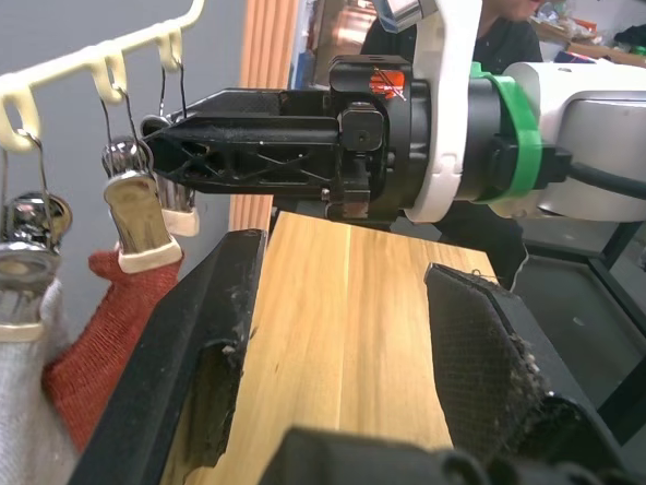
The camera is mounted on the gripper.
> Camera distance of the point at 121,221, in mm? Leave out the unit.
112
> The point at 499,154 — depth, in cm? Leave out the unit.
13.7
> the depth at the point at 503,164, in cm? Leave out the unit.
13.7
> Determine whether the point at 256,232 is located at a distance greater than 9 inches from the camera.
Nope.
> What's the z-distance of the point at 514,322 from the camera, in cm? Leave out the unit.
7.2
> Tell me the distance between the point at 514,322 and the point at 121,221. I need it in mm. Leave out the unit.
96
